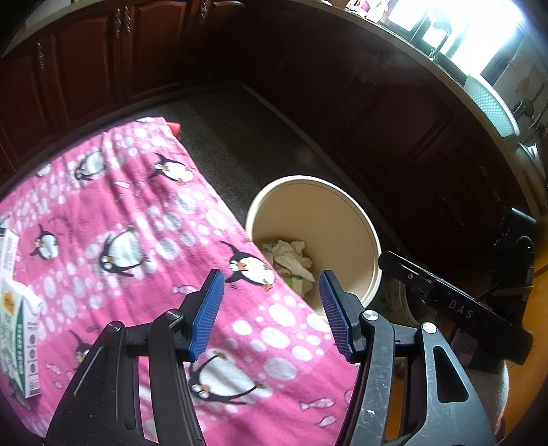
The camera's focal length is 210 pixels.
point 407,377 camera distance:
52 mm
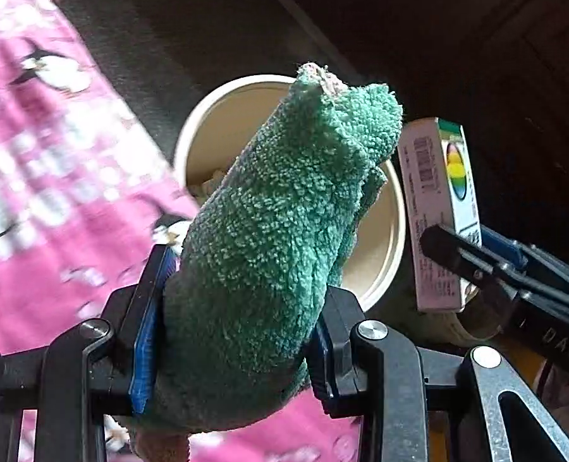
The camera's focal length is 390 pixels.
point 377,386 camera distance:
70 mm
